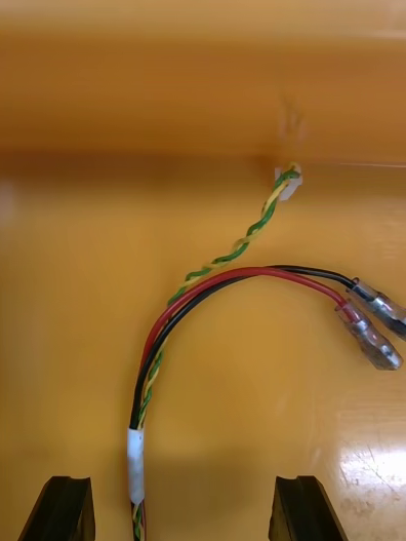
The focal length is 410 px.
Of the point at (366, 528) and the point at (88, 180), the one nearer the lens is the point at (88, 180).
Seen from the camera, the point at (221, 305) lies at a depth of 10.5cm.
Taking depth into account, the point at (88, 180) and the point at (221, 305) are 4.5cm apart.
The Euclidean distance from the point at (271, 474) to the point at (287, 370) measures 3.3cm.
